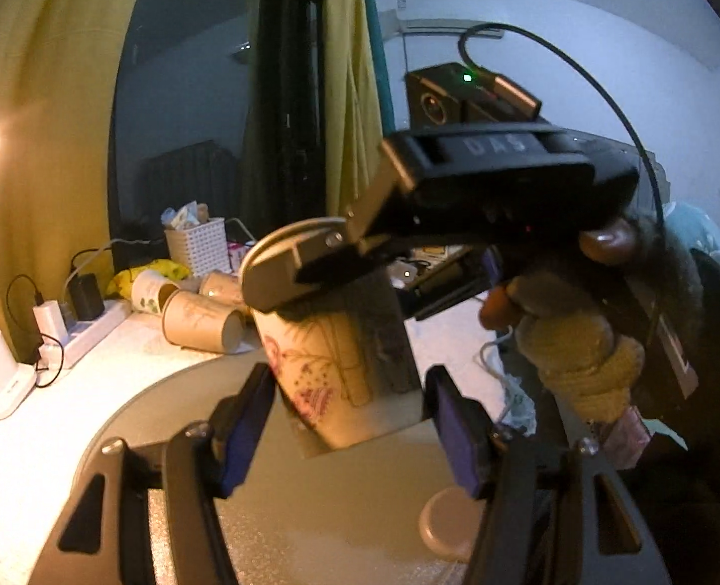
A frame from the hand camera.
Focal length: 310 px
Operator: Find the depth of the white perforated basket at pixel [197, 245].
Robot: about 0.516 m
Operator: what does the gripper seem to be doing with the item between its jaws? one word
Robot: grasping
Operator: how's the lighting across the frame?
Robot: uneven, warm and bright at left, darker at right
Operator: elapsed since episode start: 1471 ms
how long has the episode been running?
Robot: It's been running for 1471 ms.
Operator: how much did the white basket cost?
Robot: can't tell from a photo
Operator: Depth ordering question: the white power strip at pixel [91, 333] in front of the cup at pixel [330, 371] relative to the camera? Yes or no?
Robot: no
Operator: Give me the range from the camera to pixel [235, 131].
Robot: about 1.000 m
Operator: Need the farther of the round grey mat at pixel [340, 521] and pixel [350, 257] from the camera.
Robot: the round grey mat at pixel [340, 521]
